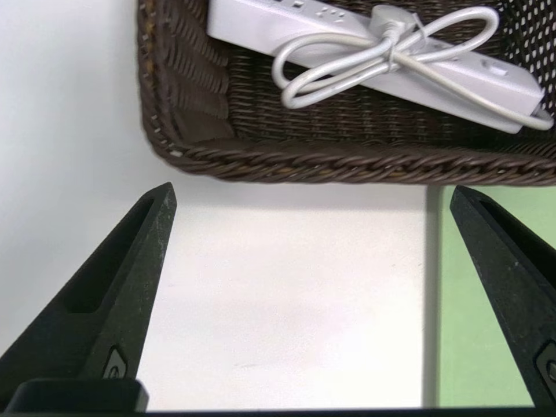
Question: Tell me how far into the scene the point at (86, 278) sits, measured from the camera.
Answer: Around 0.083 m.

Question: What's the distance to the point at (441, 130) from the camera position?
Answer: Around 0.299 m.

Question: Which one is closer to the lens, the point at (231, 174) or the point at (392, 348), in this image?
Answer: The point at (231, 174).

